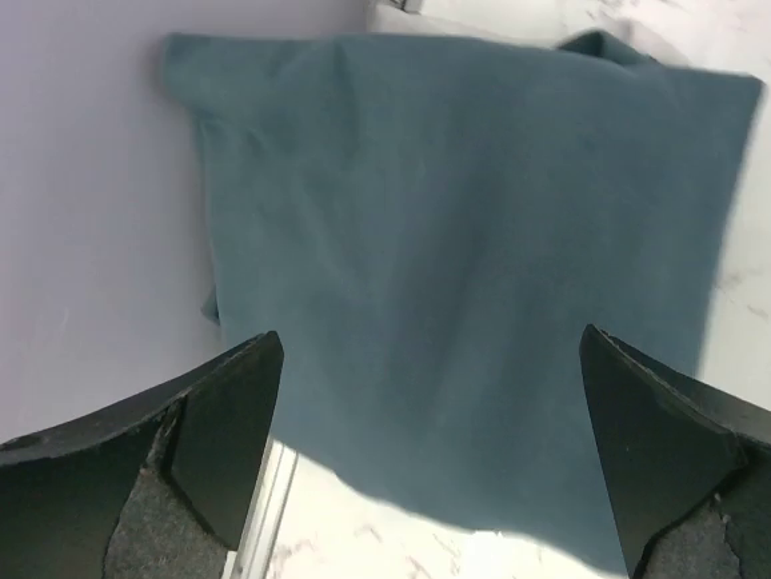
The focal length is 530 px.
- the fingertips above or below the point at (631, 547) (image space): above
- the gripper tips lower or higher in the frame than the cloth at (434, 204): lower
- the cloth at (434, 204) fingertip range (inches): 3.4
